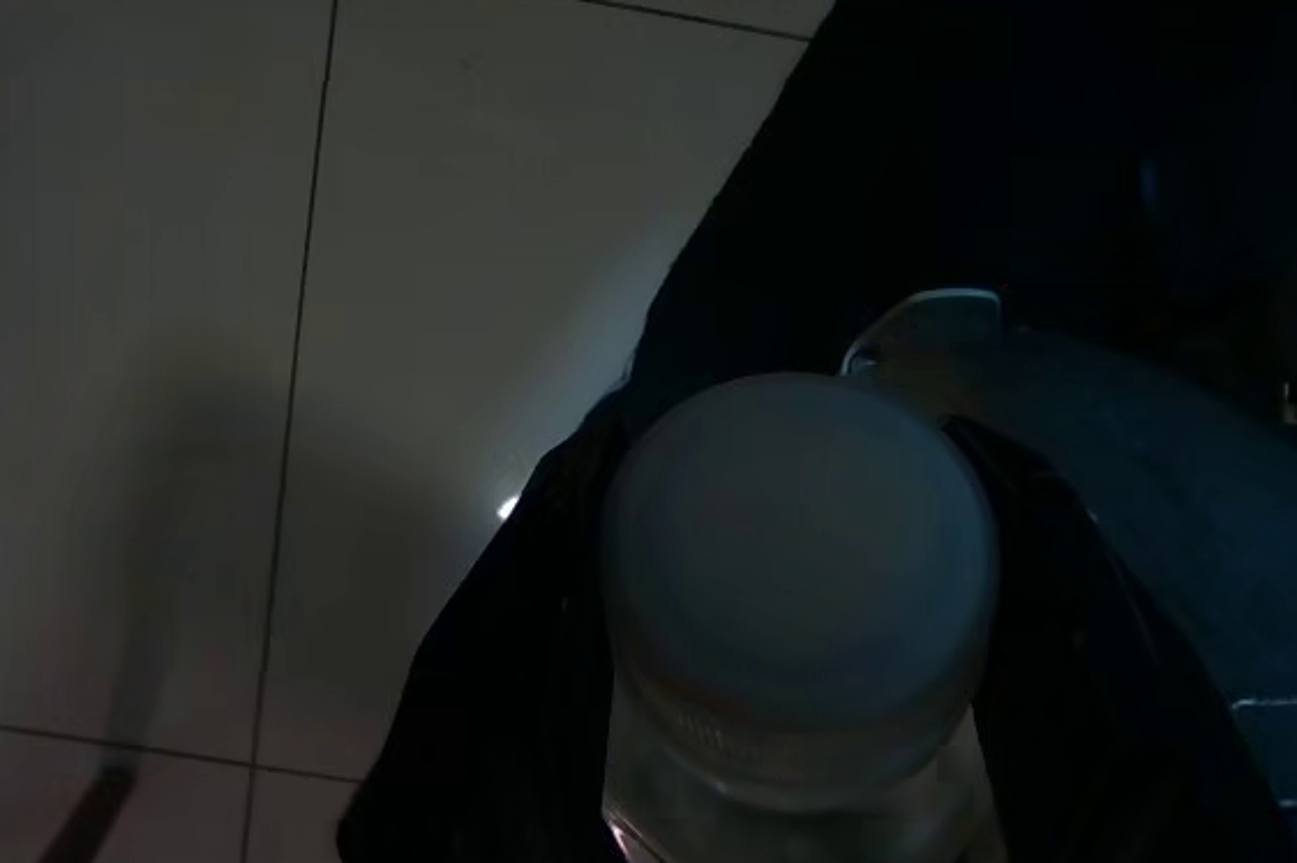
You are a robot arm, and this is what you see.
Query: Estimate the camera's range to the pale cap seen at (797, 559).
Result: about 8.1cm
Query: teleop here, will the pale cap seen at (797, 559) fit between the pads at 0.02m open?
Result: no
